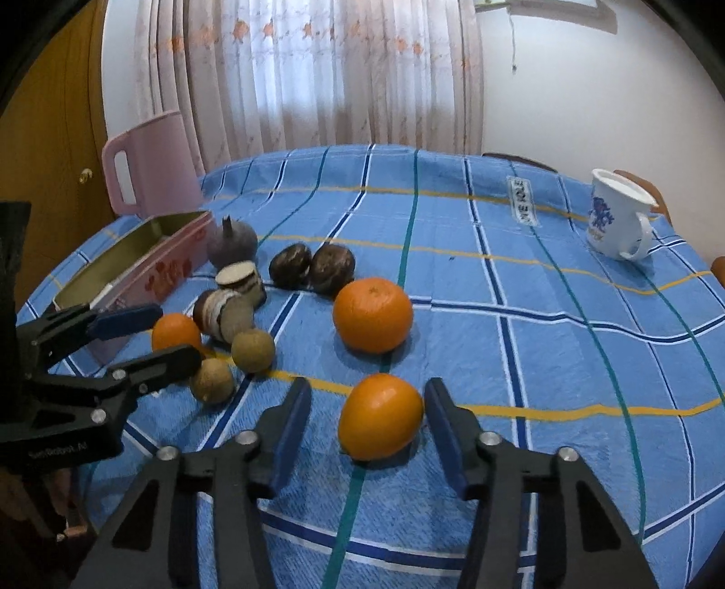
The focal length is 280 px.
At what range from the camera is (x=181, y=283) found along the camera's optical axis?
23.8 centimetres

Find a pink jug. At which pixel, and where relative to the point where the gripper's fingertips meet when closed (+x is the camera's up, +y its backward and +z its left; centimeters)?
(152, 163), offset (30.1, -20.3, 38.1)

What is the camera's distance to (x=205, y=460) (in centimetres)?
6.5

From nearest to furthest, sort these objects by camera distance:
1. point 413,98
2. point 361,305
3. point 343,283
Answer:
point 361,305
point 343,283
point 413,98

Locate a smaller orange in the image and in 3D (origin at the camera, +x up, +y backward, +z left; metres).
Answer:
[379,415], at (-0.040, -0.102, -0.006)

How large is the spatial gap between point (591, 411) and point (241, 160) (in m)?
0.640

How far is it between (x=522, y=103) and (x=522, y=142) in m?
0.367

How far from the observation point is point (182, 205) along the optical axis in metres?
0.413

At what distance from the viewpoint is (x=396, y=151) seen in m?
0.384

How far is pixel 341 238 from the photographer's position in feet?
0.901

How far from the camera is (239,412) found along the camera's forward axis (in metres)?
0.133

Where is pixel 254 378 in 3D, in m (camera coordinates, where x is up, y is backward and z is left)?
(-0.039, -0.151, 0.065)

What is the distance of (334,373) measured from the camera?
15.3 cm

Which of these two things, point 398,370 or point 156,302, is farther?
point 156,302

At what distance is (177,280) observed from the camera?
233 mm

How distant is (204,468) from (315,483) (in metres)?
0.059

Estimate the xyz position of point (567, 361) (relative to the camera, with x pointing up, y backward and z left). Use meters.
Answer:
(-0.031, -0.141, -0.129)

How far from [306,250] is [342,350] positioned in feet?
0.304

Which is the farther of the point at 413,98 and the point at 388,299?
the point at 413,98
